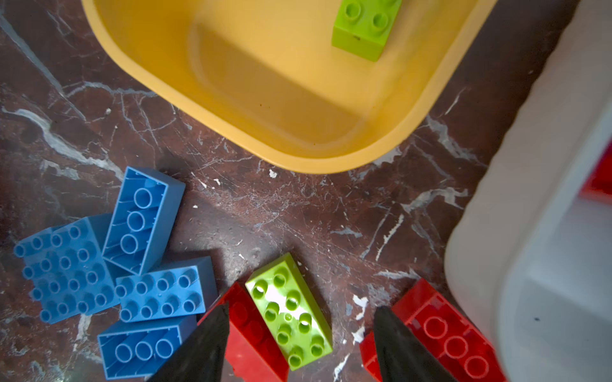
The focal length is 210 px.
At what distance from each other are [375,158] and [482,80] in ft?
0.381

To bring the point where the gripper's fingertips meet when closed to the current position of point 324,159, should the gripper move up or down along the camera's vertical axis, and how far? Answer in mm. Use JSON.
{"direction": "up", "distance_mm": 63}

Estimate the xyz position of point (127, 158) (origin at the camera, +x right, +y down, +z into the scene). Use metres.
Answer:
(-0.133, -0.025, 0.168)

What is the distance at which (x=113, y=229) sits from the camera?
148 millimetres

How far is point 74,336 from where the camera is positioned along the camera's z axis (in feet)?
0.604

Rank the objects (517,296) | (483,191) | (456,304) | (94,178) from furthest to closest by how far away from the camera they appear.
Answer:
(94,178) > (456,304) > (483,191) > (517,296)

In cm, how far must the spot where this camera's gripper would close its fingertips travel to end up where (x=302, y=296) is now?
4.9

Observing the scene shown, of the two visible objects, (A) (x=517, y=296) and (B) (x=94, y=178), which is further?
(B) (x=94, y=178)

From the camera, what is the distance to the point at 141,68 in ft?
0.302

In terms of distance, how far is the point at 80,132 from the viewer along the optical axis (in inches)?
6.76

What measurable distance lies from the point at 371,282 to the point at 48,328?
10.85 inches

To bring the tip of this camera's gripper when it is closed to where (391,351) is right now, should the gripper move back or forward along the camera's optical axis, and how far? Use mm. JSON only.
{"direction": "back", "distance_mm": 17}

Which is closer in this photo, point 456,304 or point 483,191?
point 483,191

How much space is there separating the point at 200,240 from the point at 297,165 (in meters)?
0.116

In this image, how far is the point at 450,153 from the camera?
0.143m

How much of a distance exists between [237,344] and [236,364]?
0.013m

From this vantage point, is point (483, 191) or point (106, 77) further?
point (106, 77)

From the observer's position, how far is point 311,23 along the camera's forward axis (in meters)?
0.143

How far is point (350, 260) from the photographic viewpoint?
155mm

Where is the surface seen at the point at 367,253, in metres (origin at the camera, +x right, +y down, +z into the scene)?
(0.050, 0.041, 0.153)

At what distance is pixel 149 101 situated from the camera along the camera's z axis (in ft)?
0.536

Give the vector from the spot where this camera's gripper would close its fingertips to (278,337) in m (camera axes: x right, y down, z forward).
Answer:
(-0.012, 0.039, 0.047)

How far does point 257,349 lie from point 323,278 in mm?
59

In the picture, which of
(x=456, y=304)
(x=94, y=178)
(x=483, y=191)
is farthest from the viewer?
(x=94, y=178)

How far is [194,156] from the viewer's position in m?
0.162

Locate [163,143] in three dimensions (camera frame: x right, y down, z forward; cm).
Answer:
(-10.2, -3.5, 16.4)

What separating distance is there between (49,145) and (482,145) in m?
0.325
